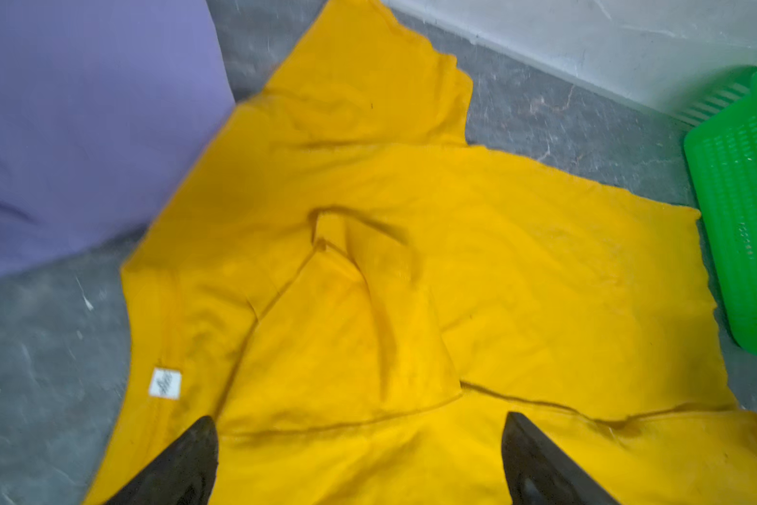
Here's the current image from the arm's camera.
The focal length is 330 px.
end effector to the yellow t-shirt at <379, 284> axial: 16 centimeters.
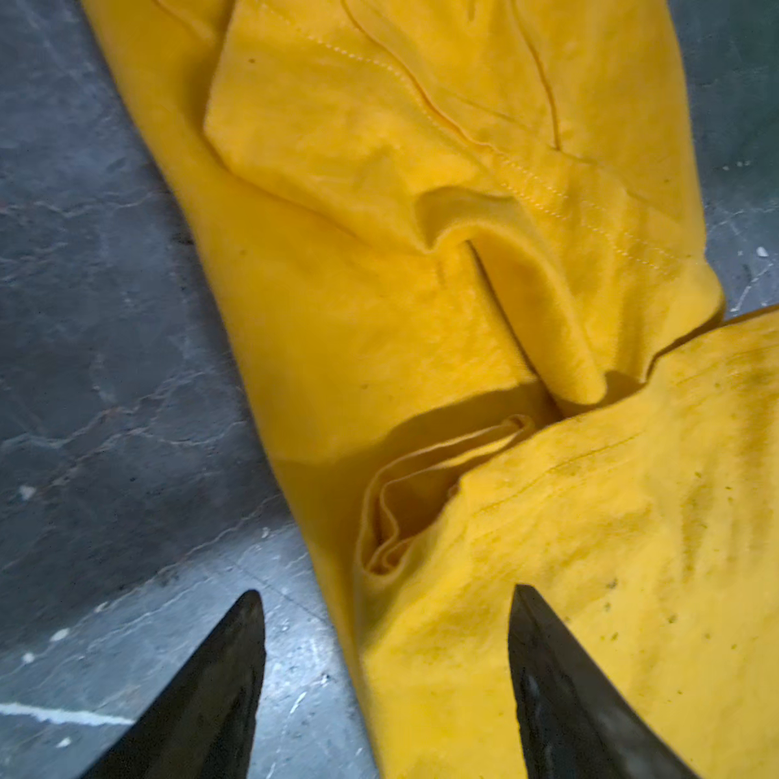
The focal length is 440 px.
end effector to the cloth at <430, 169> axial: 8 centimeters.
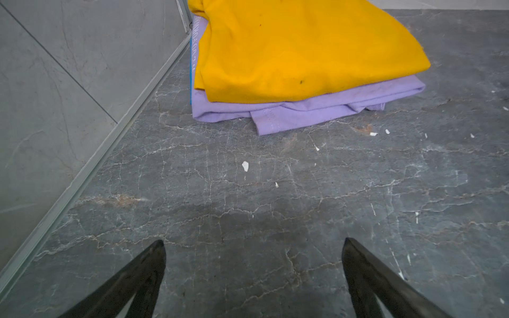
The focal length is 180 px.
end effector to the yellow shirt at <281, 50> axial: 12 centimeters.
